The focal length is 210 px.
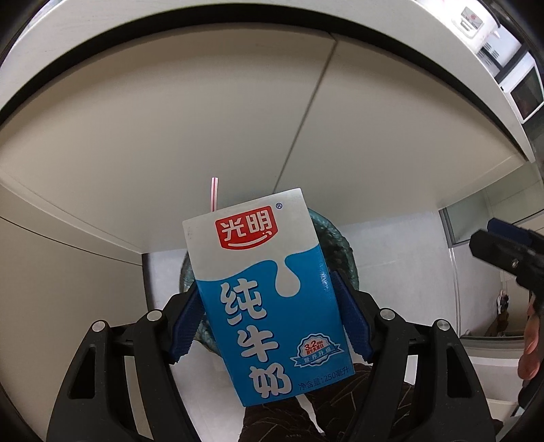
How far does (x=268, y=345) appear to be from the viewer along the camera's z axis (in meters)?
0.081

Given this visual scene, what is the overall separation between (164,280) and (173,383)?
2.215 ft

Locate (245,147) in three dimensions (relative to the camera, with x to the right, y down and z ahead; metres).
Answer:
(-0.021, -0.066, 0.171)

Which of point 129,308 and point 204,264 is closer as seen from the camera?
point 204,264

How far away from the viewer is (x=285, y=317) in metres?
0.086

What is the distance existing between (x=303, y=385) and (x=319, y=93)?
0.173 m

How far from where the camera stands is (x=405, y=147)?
197 millimetres

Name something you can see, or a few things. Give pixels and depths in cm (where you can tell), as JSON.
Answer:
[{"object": "rice cooker", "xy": [472, 20]}, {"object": "teal mesh wastebasket", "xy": [340, 252]}, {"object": "blue-and-white milk carton", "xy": [268, 299], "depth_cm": 8.8}, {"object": "striped straw", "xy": [214, 193]}]

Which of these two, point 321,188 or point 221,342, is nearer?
point 221,342

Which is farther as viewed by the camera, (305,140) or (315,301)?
(305,140)

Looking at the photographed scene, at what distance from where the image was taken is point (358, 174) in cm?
26.3

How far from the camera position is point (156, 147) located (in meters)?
0.141

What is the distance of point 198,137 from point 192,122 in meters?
0.017

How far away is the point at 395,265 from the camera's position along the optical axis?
2.216ft

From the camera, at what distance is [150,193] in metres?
0.211

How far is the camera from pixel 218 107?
12.1 cm

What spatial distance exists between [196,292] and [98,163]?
5.79 inches

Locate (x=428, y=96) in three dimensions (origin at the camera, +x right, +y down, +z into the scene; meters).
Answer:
(0.135, -0.109, 0.114)
